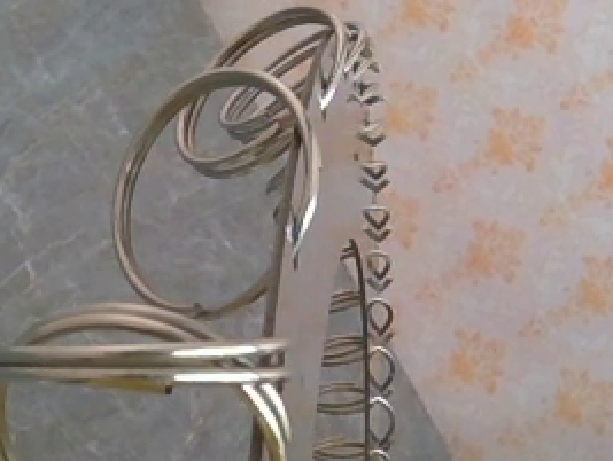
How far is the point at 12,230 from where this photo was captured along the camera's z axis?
17.56 inches

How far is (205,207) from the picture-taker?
24.28 inches

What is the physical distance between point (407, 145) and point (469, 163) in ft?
0.189

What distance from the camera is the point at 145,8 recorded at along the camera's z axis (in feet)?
2.366

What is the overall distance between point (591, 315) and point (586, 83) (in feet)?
0.601

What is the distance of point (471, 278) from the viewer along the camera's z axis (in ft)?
2.545

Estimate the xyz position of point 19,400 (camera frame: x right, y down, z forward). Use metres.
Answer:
(-0.126, 0.075, 0.386)

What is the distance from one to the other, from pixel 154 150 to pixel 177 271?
10.3 centimetres

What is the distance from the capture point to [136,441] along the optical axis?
43.2 cm

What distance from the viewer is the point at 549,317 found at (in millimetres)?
748

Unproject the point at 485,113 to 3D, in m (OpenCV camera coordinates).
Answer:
(0.148, -0.096, 0.771)

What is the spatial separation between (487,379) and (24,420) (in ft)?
1.567

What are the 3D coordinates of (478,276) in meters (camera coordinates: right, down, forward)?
(0.144, 0.040, 0.774)

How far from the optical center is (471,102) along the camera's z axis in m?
0.776

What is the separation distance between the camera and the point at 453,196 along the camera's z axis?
783mm

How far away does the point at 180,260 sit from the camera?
556 mm
